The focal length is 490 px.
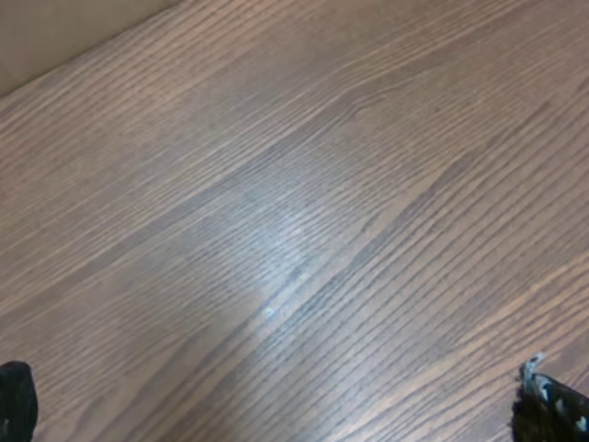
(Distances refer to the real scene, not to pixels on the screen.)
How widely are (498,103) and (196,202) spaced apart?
0.916 feet

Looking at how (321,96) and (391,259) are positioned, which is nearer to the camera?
(391,259)

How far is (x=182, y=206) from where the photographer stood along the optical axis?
39.8 cm

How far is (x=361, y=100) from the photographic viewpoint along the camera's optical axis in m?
0.43

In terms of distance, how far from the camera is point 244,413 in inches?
14.46

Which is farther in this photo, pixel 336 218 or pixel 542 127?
pixel 542 127

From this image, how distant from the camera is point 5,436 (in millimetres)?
84

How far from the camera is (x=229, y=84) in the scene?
425 mm

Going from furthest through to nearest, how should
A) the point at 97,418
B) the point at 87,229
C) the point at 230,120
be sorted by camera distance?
the point at 230,120 → the point at 87,229 → the point at 97,418

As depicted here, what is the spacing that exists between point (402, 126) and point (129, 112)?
23.3 centimetres

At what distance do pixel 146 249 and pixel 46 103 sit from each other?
0.15 m

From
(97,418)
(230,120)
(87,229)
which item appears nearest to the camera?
(97,418)

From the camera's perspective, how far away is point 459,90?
0.44 meters

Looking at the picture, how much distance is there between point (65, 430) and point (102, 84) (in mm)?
278

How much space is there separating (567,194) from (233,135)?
28.9 cm

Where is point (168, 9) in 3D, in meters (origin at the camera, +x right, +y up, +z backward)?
(-0.113, 0.189, -0.436)

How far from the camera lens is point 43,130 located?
404mm

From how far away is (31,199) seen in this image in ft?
1.28

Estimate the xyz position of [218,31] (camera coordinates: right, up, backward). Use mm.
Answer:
(-67, 169, -435)

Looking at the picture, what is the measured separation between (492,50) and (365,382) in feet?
1.03

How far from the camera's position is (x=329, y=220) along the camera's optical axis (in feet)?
1.33

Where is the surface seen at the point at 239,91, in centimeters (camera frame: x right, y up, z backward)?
(-4.7, 11.2, -42.4)
